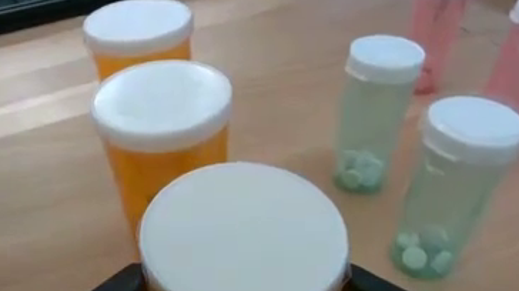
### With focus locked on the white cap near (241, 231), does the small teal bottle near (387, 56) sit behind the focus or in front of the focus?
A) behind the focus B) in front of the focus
A

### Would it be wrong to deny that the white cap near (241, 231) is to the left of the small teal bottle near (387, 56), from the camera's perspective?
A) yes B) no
A

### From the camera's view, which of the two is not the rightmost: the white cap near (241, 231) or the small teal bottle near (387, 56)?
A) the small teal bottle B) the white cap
B

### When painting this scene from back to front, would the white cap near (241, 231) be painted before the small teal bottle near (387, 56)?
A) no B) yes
A

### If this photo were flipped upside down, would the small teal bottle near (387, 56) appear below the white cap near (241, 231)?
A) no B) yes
B

